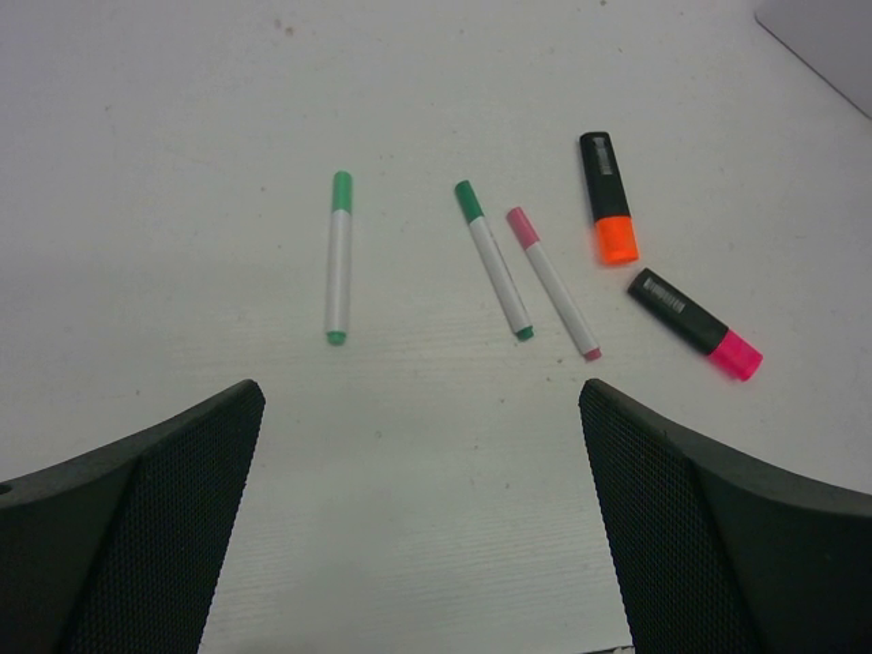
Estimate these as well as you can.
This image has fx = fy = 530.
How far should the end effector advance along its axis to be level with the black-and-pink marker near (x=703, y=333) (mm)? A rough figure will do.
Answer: 166
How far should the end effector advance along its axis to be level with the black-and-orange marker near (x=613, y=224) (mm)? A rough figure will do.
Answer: 232
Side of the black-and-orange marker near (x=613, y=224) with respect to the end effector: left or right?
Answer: right
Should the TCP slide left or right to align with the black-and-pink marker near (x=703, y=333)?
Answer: right
